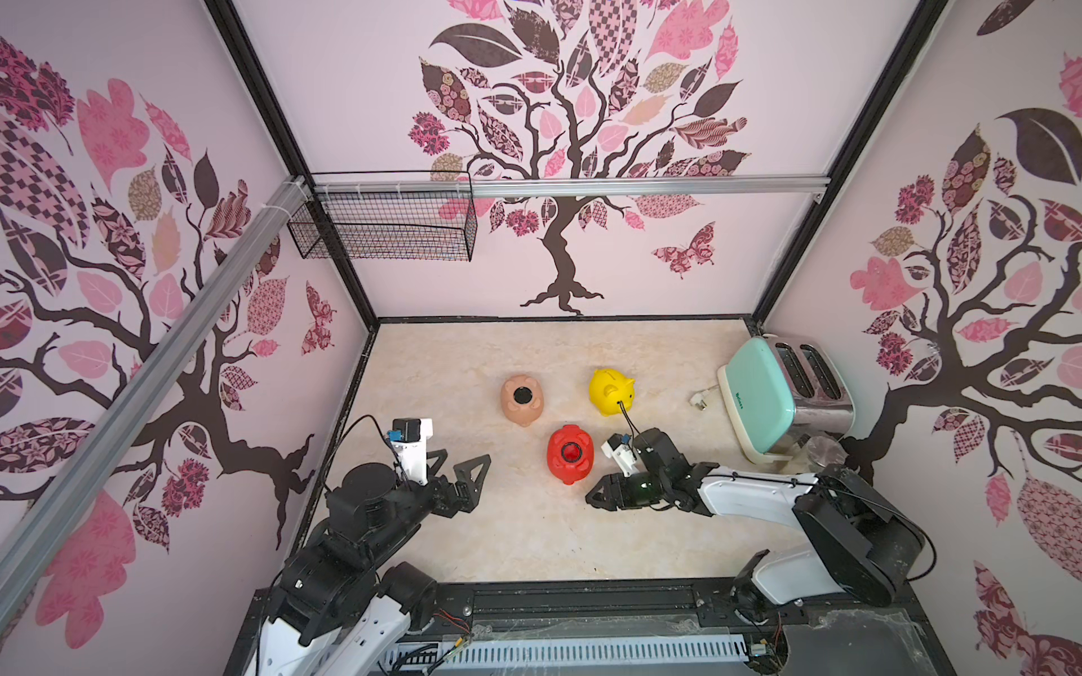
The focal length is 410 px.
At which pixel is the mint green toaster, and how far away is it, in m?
(780, 394), 0.851 m
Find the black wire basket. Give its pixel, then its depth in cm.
(342, 228), 122.7 cm
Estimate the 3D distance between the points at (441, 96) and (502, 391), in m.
0.634
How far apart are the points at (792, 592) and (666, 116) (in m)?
0.883
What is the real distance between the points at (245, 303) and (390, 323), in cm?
49.9
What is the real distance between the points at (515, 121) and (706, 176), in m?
0.456
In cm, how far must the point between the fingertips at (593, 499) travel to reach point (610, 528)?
7.2
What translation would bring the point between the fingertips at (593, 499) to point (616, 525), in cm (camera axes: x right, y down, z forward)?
4.9, 5.6, 0.5
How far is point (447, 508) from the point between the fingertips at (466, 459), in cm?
10.8
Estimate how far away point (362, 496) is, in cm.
45.2
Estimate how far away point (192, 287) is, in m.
0.645
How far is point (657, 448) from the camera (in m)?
0.706
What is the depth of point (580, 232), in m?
1.070
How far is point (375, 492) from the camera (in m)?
0.459
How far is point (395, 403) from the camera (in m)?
1.050
